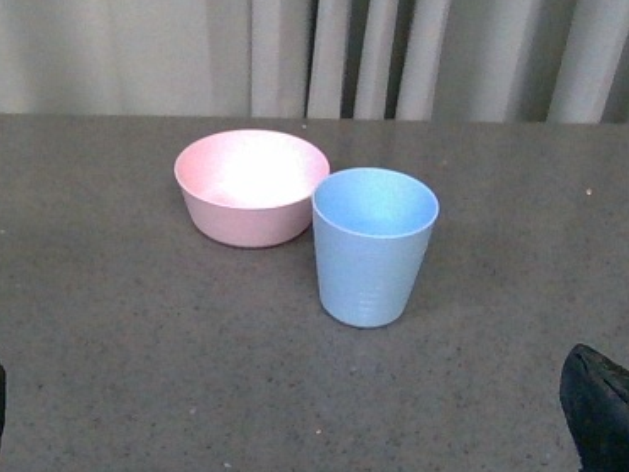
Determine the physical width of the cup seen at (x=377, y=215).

Approx. 0.065 m.

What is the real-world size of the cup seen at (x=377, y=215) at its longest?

Approx. 0.103 m.

